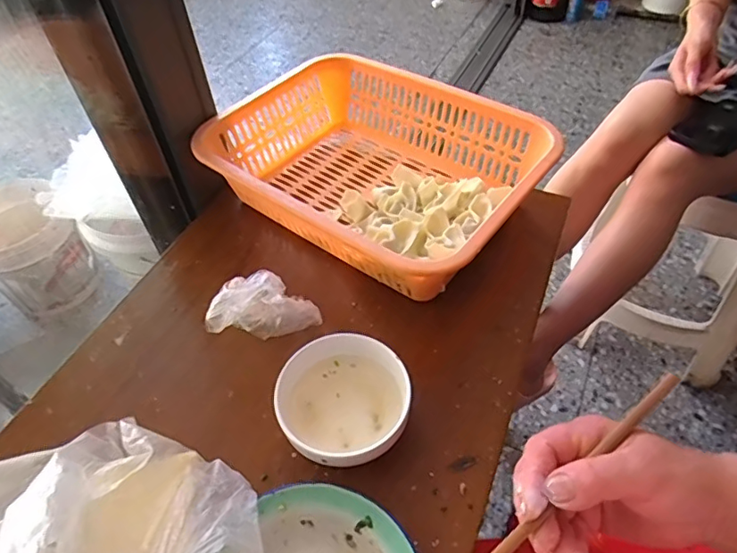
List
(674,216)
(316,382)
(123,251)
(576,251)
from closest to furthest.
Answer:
(316,382), (674,216), (123,251), (576,251)

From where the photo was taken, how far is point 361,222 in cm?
64.2

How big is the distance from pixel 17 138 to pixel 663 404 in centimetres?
227.9

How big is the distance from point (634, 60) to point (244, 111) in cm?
197.1

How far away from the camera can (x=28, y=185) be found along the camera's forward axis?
53.16 inches

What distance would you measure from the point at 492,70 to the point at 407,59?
1.156 ft

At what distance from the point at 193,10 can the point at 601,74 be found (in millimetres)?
1854

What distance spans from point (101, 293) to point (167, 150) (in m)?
0.953

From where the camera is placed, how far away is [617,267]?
0.748 m

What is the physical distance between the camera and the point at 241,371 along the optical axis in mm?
533

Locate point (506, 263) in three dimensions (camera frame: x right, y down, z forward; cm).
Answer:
(15.6, -1.5, 58.8)

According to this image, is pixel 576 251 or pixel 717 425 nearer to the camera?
pixel 717 425

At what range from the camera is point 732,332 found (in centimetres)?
104.4

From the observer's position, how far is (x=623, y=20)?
89.46 inches

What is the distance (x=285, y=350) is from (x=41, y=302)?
107.8 cm

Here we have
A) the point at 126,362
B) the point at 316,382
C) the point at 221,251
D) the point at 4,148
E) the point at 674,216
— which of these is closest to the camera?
the point at 316,382

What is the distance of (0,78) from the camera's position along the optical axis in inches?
90.91

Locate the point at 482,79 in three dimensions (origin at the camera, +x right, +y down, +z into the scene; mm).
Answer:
(450, -778, 2060)

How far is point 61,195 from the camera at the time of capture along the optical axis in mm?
1057

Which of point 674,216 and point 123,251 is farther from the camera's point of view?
point 123,251

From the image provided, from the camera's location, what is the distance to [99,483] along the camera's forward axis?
404 mm

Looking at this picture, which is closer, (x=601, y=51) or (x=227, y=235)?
(x=227, y=235)

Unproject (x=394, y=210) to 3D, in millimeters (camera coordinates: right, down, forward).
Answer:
(32, -79, 631)
